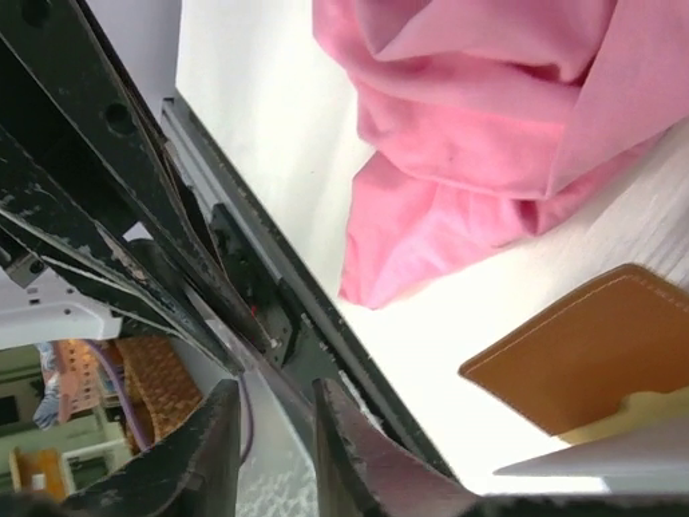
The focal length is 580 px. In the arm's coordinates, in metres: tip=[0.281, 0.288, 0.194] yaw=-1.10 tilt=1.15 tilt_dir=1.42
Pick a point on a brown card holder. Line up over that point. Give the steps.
Brown card holder: at (628, 338)
Where the gripper would land: (595, 313)
Offset right in the picture ≈ 0.007 m
Offset up in the picture ≈ -0.009 m
Picture right, in the arm's axes = (cos(yaw), sin(yaw)) = (cos(-1.10), sin(-1.10)) = (0.454, -0.891)
Picture up, in the arm's axes = (-sin(yaw), cos(yaw)) = (0.891, 0.454)
Move = offset right * picture right + offset up * picture up = 0.007 * (0.454, -0.891) + (-0.009) * (0.891, 0.454) = (-0.005, -0.010) m
Target = tip + move = (0.281, 0.288) + (-0.005, -0.010) = (0.276, 0.278) m
Distance to move = sqrt((-0.005)^2 + (-0.010)^2) = 0.011 m
Lined up already (within 0.02 m)? 0.011 < 0.02, so yes
